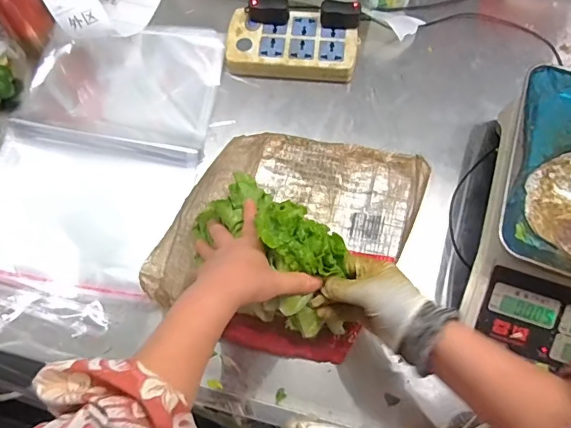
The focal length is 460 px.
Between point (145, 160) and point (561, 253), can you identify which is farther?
point (145, 160)

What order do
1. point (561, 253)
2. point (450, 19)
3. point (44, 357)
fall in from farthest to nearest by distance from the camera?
point (450, 19) > point (44, 357) > point (561, 253)

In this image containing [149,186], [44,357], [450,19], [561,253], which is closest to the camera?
[561,253]

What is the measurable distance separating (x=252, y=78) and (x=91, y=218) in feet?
0.92

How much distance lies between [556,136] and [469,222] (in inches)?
5.36

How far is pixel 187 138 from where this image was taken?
0.61m

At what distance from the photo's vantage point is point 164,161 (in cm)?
59.7

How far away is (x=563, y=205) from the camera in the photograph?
1.528 ft

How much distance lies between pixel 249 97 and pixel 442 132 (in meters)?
0.27

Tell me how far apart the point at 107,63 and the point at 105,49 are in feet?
0.10

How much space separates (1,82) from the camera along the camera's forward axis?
2.029ft

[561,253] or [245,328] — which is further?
[245,328]

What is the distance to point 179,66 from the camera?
2.113 feet

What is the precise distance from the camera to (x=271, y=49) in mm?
628

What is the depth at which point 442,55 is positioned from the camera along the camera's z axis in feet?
2.14

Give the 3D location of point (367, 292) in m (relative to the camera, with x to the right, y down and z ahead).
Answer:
(0.075, 0.070, 0.420)

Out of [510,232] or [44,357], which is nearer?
[510,232]

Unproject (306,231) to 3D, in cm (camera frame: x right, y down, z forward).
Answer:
(2.2, 1.7, 47.2)

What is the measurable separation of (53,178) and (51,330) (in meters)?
0.19

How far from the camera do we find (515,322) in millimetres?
472

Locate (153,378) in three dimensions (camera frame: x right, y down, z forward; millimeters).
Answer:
(-83, 104, 300)

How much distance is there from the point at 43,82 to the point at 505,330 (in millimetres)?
663

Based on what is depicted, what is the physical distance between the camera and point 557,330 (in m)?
0.46
